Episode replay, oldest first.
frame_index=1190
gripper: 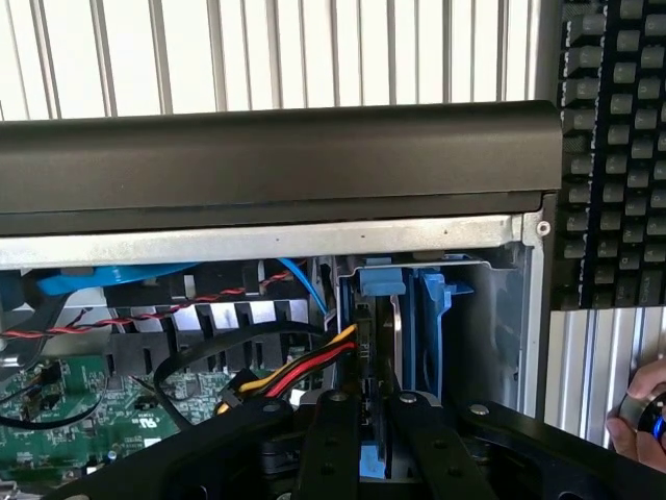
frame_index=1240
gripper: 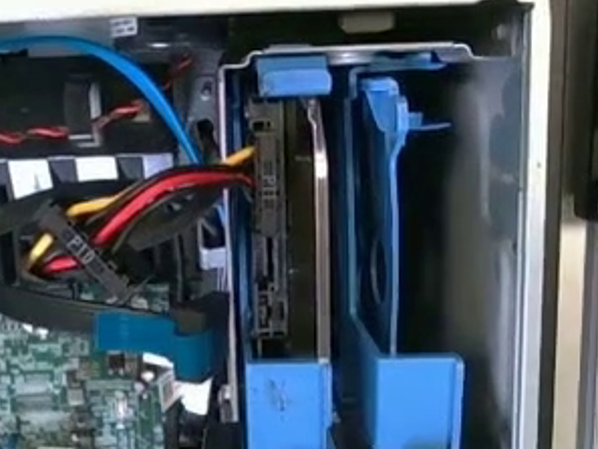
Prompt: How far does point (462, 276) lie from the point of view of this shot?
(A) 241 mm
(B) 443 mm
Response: (A) 241 mm

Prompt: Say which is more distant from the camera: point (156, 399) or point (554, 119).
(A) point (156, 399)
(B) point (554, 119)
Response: (A) point (156, 399)

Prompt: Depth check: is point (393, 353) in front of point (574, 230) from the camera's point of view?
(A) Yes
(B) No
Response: (A) Yes

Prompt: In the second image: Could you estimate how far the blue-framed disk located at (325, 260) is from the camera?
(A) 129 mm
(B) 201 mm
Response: (B) 201 mm

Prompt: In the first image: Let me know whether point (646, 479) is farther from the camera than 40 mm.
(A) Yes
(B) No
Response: (A) Yes

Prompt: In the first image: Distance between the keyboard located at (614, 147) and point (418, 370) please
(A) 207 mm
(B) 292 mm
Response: (A) 207 mm

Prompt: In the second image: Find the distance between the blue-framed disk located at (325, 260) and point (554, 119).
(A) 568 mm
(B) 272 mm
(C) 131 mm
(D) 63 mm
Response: (D) 63 mm

